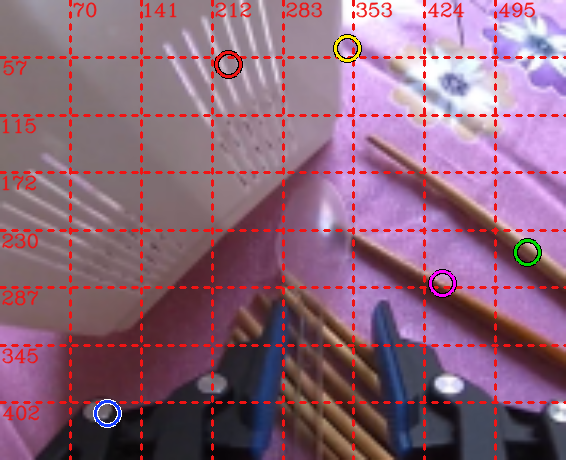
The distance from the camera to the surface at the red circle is 7.4 cm.
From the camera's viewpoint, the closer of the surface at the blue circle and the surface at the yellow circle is the surface at the blue circle.
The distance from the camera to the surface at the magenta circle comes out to 13.1 cm.
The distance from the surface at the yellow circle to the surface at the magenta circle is 12.4 cm.
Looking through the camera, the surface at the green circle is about 12.7 cm away.
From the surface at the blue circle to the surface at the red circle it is 8.1 cm.
